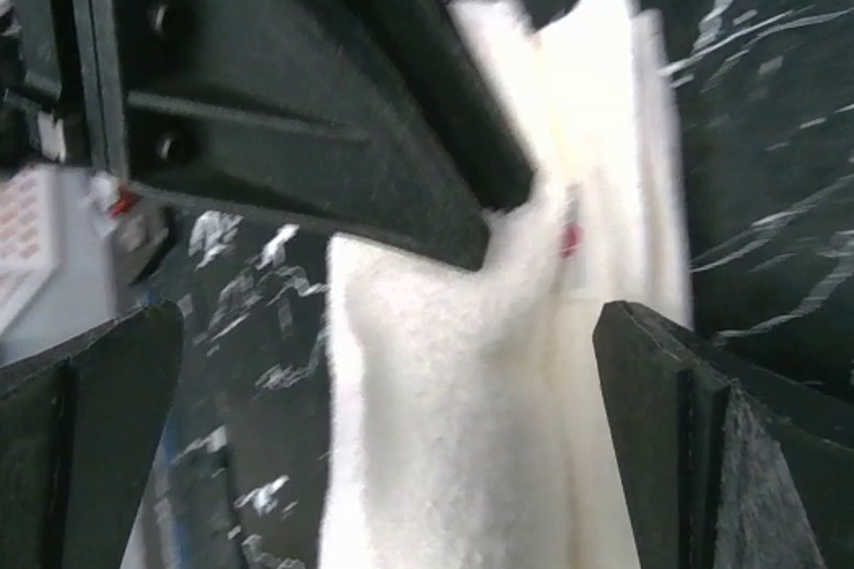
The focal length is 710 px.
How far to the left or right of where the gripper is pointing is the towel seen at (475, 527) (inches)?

right: 0.7

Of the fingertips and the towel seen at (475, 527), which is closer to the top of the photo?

the fingertips

